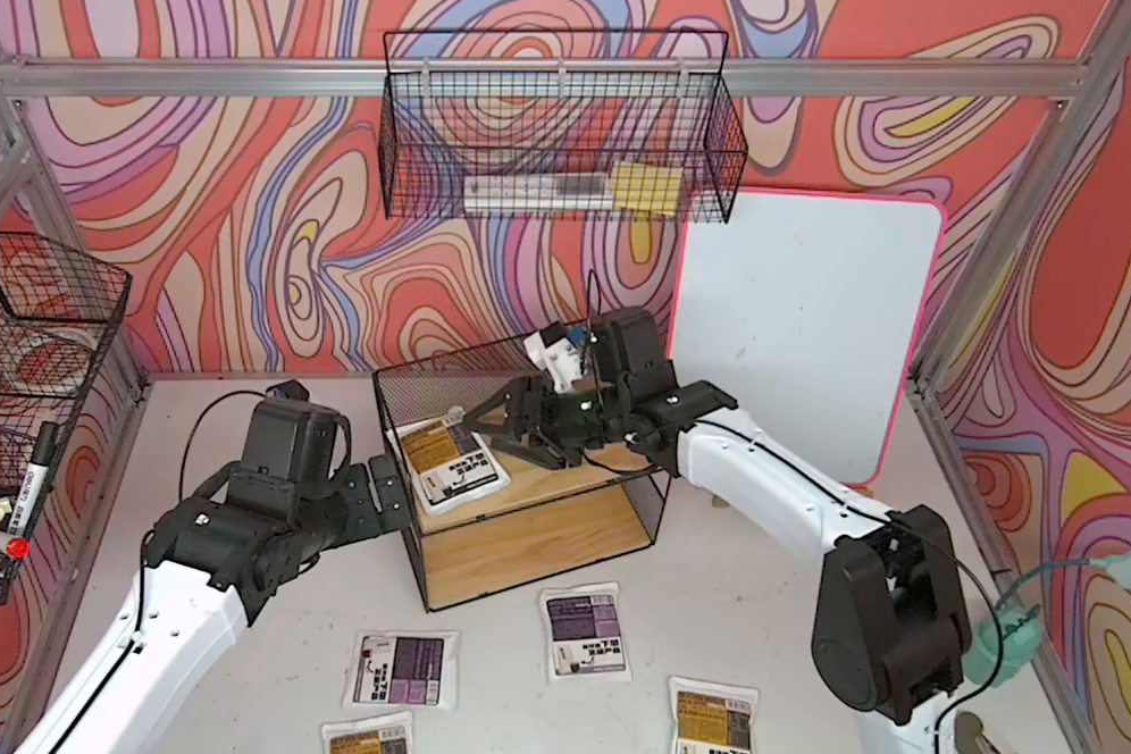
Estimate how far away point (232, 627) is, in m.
0.518
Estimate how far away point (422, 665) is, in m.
0.928
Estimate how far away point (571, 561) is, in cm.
102.3
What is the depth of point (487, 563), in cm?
101.3
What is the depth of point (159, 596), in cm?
50.0
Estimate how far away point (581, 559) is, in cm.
102.1
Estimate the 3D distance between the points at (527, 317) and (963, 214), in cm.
58.1
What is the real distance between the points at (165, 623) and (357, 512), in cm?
23.9
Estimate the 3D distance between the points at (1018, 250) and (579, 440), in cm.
67.9
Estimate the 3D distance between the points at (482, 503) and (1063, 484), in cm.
69.2
